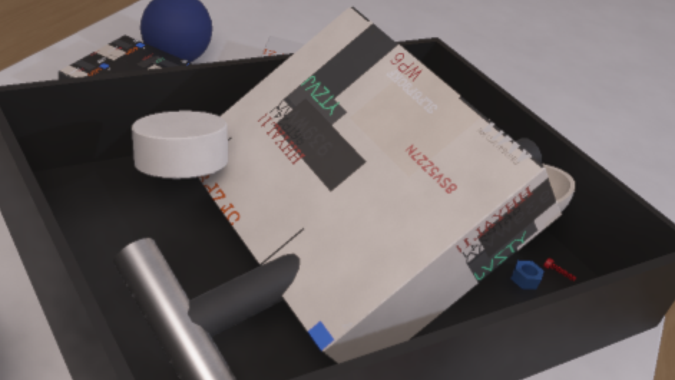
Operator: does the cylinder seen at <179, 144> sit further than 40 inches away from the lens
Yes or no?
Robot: No.
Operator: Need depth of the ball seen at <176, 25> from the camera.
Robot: ~27.9 inches.
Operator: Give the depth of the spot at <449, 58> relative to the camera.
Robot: ~28.5 inches.
